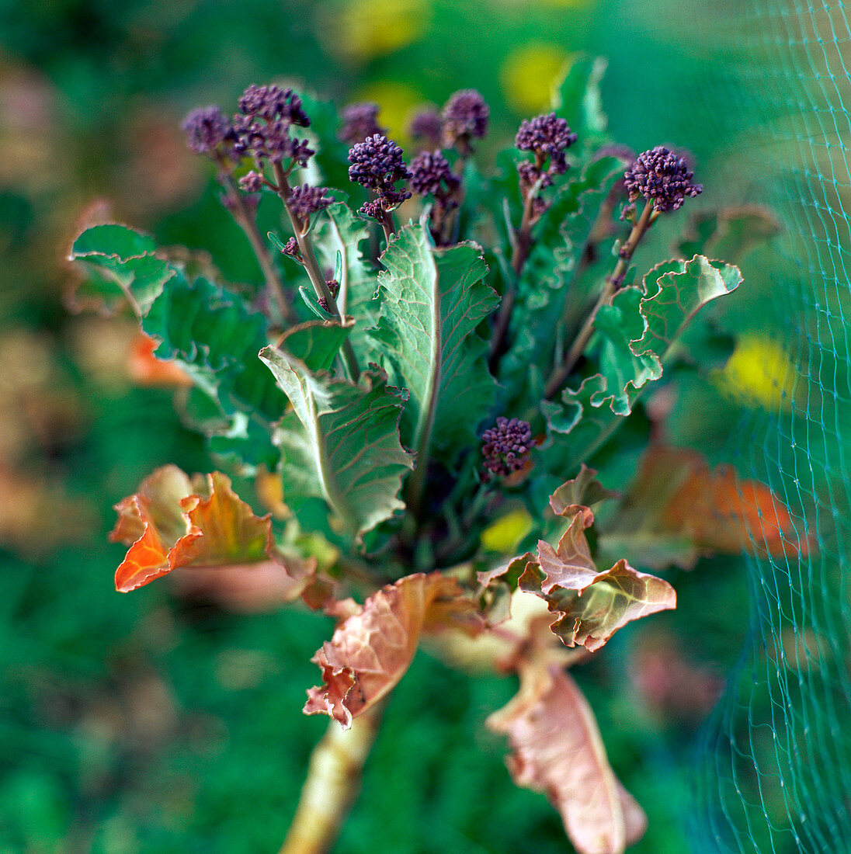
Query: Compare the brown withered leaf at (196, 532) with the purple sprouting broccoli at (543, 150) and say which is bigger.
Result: brown withered leaf
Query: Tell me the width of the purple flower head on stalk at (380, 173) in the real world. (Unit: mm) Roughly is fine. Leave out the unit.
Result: 26
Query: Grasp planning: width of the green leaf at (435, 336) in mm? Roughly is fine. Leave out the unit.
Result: 49
